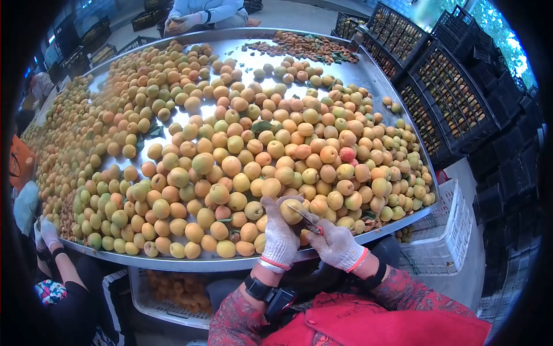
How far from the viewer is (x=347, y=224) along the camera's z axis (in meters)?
0.41

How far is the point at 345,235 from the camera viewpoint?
298mm

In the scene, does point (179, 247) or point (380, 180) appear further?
point (380, 180)

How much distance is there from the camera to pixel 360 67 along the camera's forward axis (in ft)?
2.74

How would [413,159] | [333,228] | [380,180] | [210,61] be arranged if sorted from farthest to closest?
[210,61], [413,159], [380,180], [333,228]

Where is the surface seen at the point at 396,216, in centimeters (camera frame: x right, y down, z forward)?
(37.3, 14.8, 46.5)

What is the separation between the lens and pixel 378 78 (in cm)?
79.0

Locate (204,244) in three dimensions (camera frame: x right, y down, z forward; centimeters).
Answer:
(-17.1, 16.9, 35.5)

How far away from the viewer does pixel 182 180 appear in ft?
1.21

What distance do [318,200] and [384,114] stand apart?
0.58 meters

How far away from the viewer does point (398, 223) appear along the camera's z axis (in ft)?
1.43

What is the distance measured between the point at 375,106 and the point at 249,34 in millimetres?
741

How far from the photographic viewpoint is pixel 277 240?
0.29 meters

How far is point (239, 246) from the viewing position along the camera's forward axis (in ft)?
1.21

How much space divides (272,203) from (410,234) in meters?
1.15

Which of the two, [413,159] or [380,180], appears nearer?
[380,180]

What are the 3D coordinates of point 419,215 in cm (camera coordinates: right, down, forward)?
(50.1, 16.3, 47.5)

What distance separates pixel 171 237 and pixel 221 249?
154 millimetres

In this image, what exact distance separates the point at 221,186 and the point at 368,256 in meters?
0.34

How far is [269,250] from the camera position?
0.30 metres

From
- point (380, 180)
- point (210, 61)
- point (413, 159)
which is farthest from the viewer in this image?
point (210, 61)

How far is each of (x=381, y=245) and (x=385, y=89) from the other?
2.617 ft
